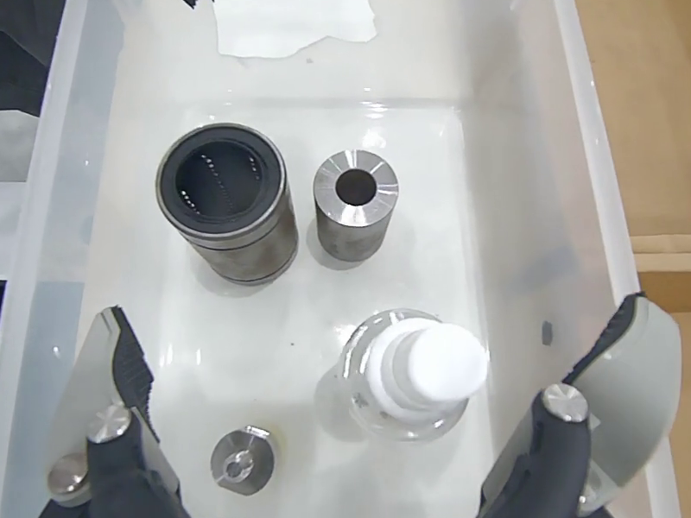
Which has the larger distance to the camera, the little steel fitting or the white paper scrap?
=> The white paper scrap.
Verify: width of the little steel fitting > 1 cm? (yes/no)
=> Yes.
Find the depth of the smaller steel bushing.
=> 20 cm.
